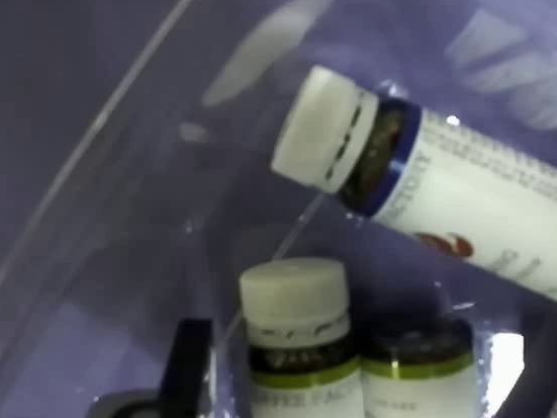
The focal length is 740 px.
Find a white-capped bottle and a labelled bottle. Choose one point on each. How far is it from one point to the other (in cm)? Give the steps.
White-capped bottle: pixel (307, 394), depth ≈ 15.0 cm
Labelled bottle: pixel (415, 171), depth ≈ 13.9 cm
Gap in the image plane ≈ 4.8 cm
Depth gap = 15.0 - 13.9 = 1.1 cm
Straight-line distance = √(gap in the image plane² + depth gap²) = √(4.8² + 1.1²) = 4.9 cm
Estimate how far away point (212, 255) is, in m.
0.164
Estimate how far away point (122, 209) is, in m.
0.162
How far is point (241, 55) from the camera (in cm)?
15.5
